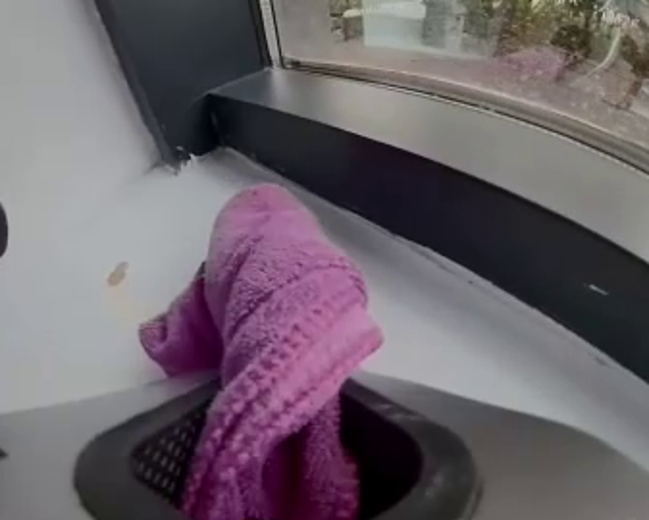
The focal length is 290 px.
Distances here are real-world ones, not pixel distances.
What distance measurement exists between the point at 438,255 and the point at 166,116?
207mm

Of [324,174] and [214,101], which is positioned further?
[214,101]

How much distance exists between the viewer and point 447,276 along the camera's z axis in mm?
138

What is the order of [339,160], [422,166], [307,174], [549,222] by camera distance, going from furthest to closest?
1. [307,174]
2. [339,160]
3. [422,166]
4. [549,222]

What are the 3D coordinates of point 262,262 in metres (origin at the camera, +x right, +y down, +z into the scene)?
(-0.020, 0.001, 0.094)

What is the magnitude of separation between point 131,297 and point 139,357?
0.130 feet

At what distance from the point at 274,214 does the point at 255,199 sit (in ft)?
0.049

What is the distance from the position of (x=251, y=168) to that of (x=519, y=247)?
17.8cm

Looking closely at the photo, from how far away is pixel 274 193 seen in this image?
0.409ft

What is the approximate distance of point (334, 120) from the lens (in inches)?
5.49

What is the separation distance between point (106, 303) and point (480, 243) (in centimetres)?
20.1

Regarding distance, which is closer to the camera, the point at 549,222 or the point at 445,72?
the point at 549,222

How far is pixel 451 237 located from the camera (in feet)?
0.425

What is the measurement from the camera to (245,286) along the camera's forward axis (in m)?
0.090

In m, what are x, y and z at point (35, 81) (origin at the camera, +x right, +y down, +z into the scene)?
(-0.206, -0.123, 0.123)

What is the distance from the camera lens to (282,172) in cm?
19.3

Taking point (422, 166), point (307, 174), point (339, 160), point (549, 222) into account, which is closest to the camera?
point (549, 222)

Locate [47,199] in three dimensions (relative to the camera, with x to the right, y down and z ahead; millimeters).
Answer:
(-229, -43, 174)

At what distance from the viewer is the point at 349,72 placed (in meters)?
0.193

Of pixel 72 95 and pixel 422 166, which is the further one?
pixel 72 95

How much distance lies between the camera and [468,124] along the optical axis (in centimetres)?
12.7

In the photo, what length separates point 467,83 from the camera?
6.02 inches

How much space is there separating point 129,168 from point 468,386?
28.7cm
